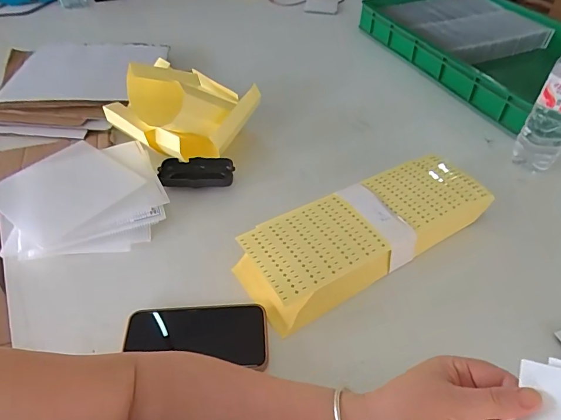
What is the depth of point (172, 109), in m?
0.59
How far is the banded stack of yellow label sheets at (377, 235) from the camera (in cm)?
53.0
